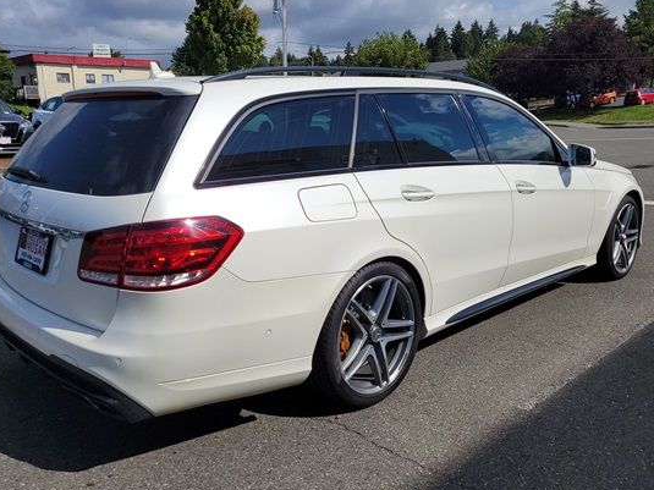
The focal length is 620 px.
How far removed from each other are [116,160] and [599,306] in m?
3.80

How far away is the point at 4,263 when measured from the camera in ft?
10.2

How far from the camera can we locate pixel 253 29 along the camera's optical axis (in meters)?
34.5

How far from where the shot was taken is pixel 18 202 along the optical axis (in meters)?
3.00

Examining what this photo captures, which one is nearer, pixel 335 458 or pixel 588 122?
pixel 335 458

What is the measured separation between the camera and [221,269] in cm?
251

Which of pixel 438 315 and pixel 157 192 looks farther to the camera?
pixel 438 315

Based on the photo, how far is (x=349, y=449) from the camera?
9.44 feet

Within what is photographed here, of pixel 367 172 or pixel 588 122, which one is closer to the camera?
pixel 367 172

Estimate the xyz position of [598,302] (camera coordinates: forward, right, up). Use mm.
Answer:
(4930, 2117, -450)

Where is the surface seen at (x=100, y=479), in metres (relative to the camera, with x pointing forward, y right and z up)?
(2.59, -0.96, -1.00)

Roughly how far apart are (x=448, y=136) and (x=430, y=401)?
1.58m

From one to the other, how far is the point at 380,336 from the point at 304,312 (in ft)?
2.01

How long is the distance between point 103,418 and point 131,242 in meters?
1.18

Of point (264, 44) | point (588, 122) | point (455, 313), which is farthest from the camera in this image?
point (588, 122)

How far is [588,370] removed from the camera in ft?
12.1

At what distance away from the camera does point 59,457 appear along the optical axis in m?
2.73

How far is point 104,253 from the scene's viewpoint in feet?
8.09

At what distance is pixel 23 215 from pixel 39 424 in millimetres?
1034

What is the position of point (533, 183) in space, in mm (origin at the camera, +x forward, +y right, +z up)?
(4271, 1400, 414)

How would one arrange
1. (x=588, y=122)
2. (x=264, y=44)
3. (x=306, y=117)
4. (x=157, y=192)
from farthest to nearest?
(x=588, y=122)
(x=264, y=44)
(x=306, y=117)
(x=157, y=192)

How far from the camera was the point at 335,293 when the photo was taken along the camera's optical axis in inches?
114

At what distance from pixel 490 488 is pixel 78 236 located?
1997mm
